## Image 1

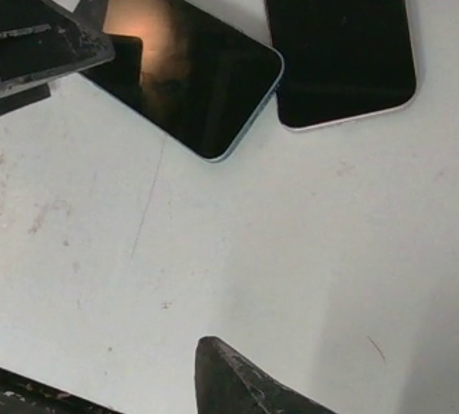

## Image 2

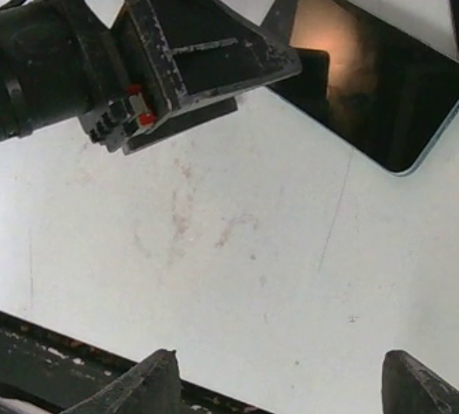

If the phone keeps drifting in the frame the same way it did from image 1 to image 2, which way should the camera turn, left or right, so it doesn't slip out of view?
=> Right
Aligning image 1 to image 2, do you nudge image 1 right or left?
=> Right
